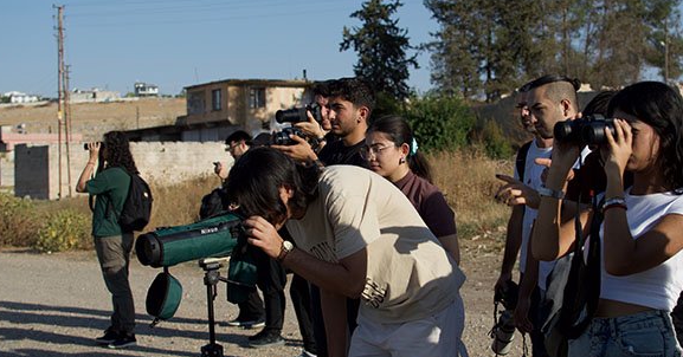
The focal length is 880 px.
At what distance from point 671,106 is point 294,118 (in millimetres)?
3269

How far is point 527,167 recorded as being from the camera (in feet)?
16.1

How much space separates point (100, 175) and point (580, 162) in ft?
18.8

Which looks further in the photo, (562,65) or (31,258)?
(562,65)

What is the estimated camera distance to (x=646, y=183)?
3.18 m

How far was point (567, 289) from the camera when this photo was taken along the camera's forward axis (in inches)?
123

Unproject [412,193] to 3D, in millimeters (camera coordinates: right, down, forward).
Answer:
(385, 80, 4777)

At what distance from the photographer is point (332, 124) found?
581 cm

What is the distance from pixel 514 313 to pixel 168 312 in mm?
1816

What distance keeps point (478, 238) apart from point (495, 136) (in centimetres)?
2377

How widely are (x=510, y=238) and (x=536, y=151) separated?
529 millimetres

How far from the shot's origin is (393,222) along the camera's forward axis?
3.65 m

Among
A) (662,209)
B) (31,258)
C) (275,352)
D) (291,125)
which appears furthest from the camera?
(31,258)

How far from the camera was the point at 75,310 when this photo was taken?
10.5 meters

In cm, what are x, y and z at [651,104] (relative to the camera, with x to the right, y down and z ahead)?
(108, -26, 305)

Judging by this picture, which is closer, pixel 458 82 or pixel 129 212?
pixel 129 212

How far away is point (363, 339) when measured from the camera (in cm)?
371

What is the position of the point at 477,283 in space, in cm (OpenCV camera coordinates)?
(169, 130, 1088)

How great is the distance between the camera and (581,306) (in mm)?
3077

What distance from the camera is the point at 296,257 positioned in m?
3.41

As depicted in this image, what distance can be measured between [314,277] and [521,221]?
192 cm

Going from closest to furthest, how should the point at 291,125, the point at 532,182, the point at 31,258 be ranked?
the point at 532,182
the point at 291,125
the point at 31,258

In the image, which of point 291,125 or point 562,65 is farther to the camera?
point 562,65
